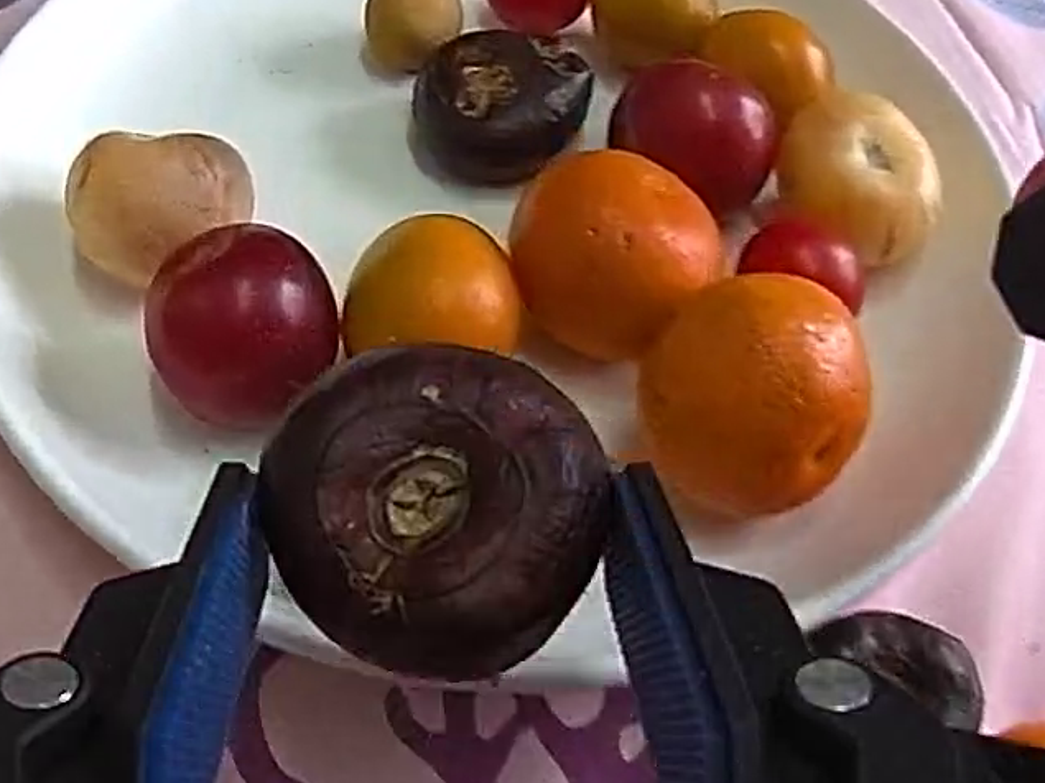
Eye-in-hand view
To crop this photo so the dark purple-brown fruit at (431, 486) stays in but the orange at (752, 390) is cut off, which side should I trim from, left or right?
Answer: right
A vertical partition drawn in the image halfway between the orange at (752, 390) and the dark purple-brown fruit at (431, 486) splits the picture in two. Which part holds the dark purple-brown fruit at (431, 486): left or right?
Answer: left
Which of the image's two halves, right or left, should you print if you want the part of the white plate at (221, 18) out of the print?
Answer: right
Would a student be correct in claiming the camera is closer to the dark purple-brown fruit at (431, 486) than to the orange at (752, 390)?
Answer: yes
